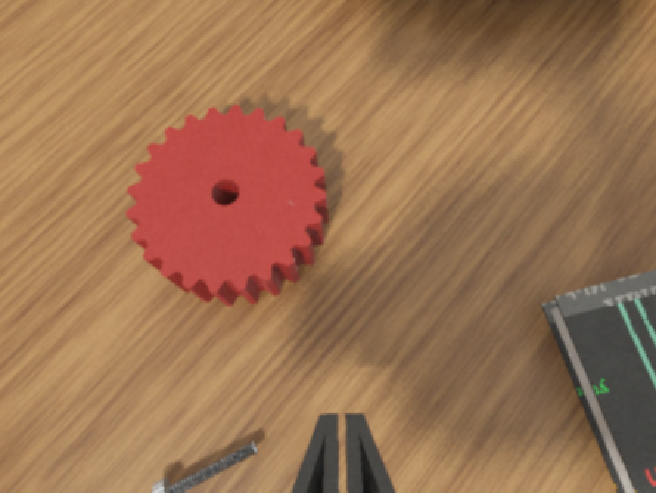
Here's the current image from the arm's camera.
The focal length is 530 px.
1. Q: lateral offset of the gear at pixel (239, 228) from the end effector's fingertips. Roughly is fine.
25 millimeters to the left
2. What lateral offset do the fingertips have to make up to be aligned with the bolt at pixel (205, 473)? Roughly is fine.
32 millimeters to the left
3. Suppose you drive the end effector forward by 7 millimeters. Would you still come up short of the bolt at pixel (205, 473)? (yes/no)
Yes
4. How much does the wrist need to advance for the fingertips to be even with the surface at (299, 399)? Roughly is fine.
About 30 millimeters
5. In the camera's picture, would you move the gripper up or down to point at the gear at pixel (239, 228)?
Up
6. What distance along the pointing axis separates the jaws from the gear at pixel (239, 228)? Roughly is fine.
About 37 millimeters
